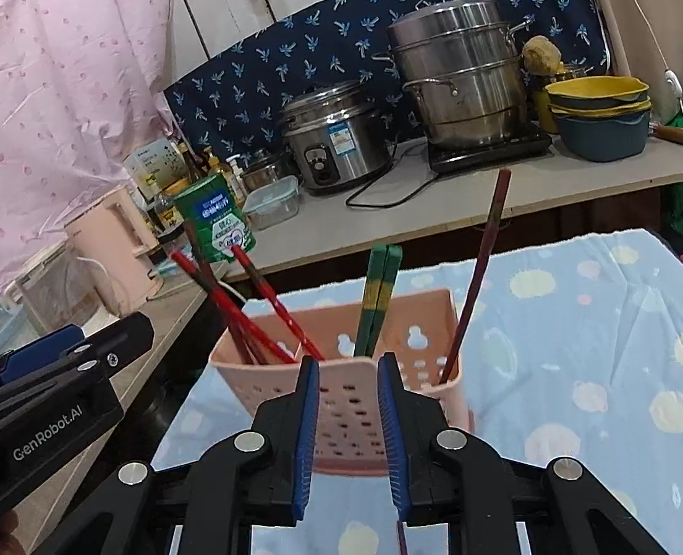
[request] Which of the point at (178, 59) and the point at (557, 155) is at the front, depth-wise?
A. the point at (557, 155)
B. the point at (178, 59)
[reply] A. the point at (557, 155)
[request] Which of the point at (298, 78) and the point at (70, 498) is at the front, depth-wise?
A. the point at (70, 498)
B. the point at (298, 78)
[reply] A. the point at (70, 498)
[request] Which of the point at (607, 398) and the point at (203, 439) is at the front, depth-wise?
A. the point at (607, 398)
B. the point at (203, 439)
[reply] A. the point at (607, 398)
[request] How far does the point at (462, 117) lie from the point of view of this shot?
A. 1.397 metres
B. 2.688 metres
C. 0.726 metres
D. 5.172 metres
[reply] C. 0.726 metres
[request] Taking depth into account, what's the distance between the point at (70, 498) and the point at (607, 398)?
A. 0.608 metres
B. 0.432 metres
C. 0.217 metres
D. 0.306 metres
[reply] A. 0.608 metres
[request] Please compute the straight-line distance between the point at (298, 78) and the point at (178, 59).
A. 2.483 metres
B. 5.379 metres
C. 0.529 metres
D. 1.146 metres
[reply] C. 0.529 metres
